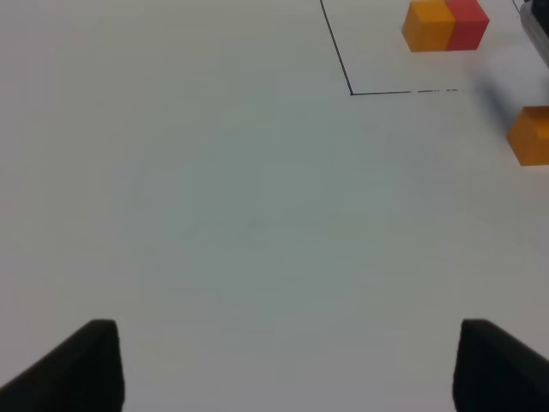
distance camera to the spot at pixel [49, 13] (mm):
562
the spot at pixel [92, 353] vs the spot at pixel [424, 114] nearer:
spot at pixel [92, 353]
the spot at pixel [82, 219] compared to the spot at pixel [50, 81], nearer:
spot at pixel [82, 219]
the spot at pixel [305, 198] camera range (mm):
426
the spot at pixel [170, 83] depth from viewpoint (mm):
508
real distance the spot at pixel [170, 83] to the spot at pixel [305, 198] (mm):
189
